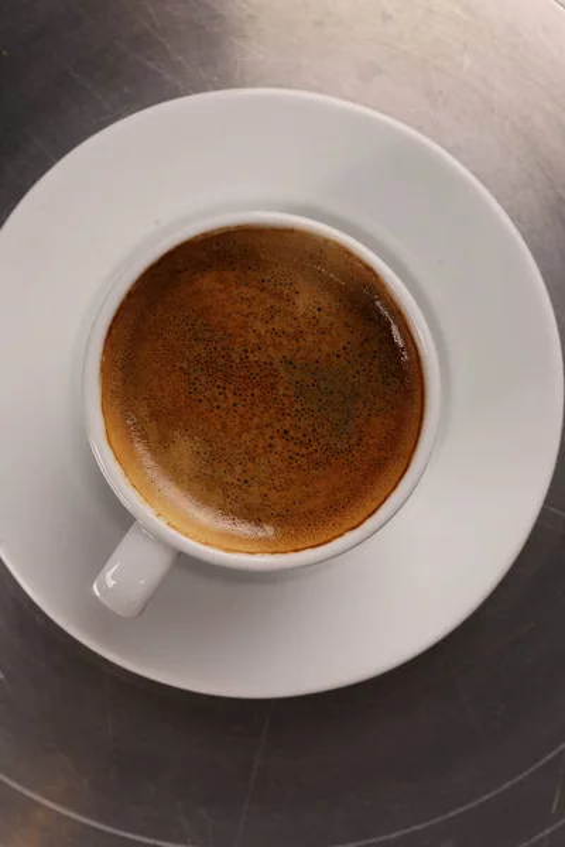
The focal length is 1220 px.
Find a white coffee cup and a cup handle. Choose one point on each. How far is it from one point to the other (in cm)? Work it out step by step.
White coffee cup: at (154, 531), depth: about 24.5 cm
Cup handle: at (133, 572), depth: about 24.1 cm
Gap across the image: about 0.9 cm
Depth gap = 24.5 - 24.1 = 0.4 cm
Straight-line distance = sqrt(gap across the image^2 + depth gap^2) = sqrt(0.9^2 + 0.4^2) = 1.0 cm
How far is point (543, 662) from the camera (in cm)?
30.9
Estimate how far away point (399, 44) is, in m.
0.30
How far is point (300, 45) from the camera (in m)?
0.30
